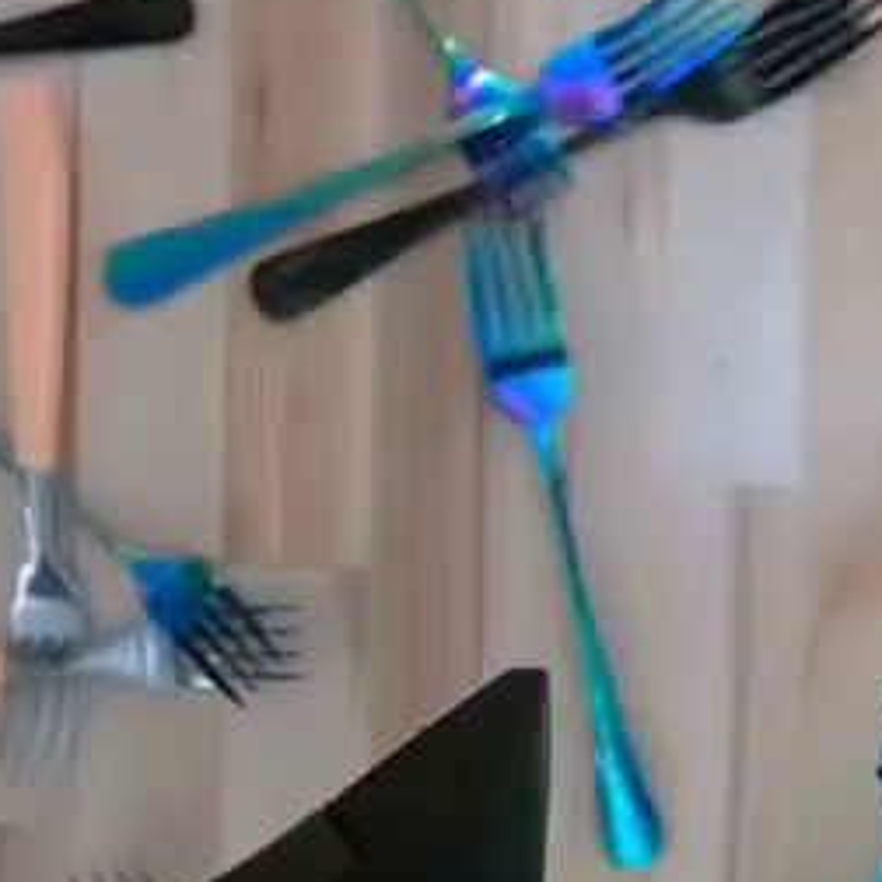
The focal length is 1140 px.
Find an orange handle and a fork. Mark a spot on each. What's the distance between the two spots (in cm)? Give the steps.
Orange handle: pixel (29, 106), depth: about 33.4 cm
Fork: pixel (505, 243), depth: about 34.3 cm
Gap across the image: about 14.7 cm
Depth gap = 34.3 - 33.4 = 0.9 cm
Straight-line distance = sqrt(gap across the image^2 + depth gap^2) = sqrt(14.7^2 + 0.9^2) = 14.7 cm
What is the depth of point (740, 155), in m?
0.347
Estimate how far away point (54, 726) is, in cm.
33.7
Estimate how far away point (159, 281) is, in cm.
33.7
